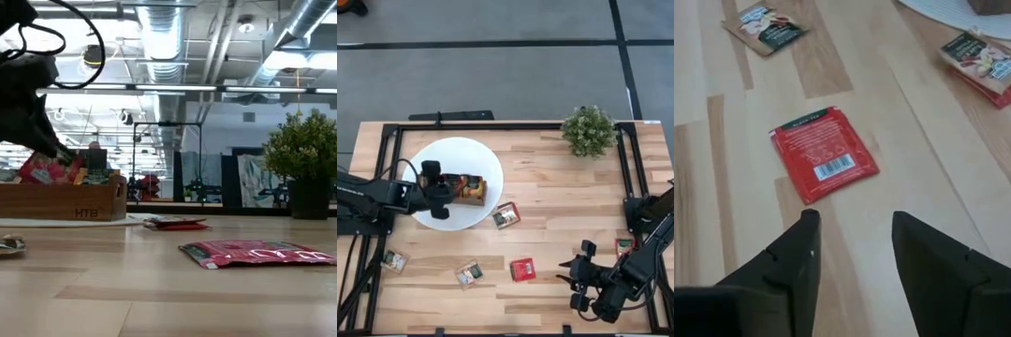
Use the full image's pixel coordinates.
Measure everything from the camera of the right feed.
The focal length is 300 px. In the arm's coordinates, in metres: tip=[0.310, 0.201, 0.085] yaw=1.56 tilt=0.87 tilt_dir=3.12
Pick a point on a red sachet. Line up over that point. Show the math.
Red sachet: at (823, 154)
Spot straight below the gripper: (841, 274)
Gap right in the picture ~ -0.013 m
Gap up in the picture ~ 0.091 m
Picture right, in the arm's axes = (cos(yaw), sin(yaw)) = (cos(1.56), sin(1.56)) = (0.011, 1.000)
Picture up, in the arm's axes = (-sin(yaw), cos(yaw)) = (-1.000, 0.011)
Move = gap right * picture right + gap up * picture up = -0.013 * (0.011, 1.000) + 0.091 * (-1.000, 0.011) = (-0.091, -0.012) m
Target = tip + move = (0.310, 0.201) + (-0.091, -0.012) = (0.219, 0.189) m
Distance to move = sqrt((-0.091)**2 + (-0.012)**2) = 0.092 m
Lined up already (within 0.02 m)? 0.092 >= 0.02, so no
